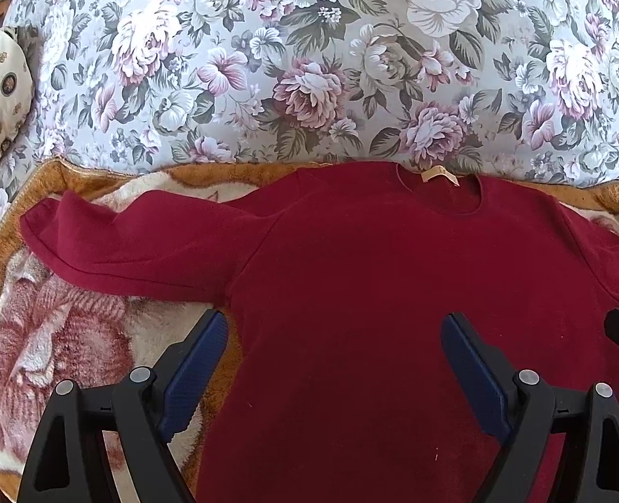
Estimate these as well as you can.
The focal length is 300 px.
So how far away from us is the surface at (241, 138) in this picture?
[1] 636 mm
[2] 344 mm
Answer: [2] 344 mm
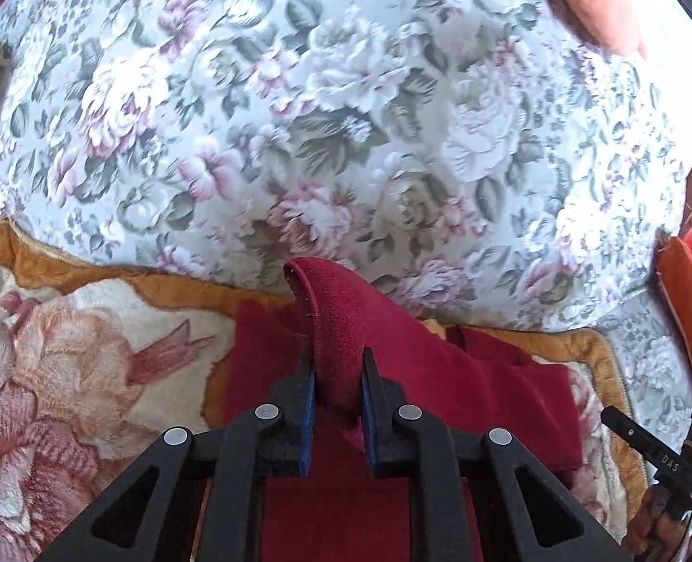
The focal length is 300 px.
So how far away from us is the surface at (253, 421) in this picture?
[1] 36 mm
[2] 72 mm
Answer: [2] 72 mm
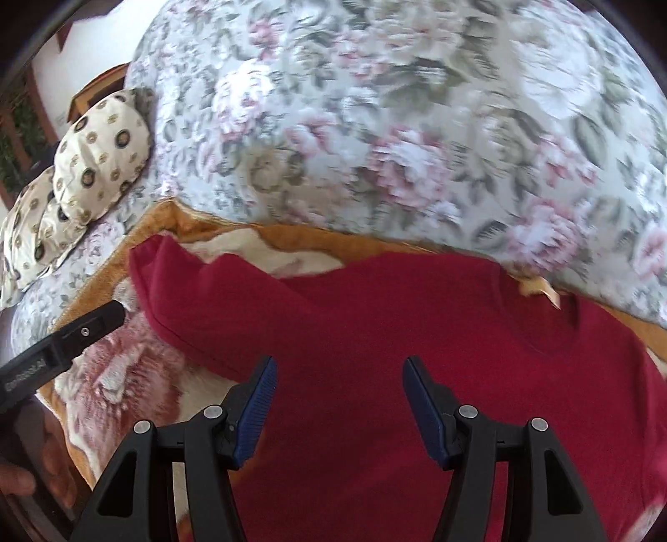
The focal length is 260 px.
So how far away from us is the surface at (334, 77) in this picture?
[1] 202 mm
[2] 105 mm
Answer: [1] 202 mm
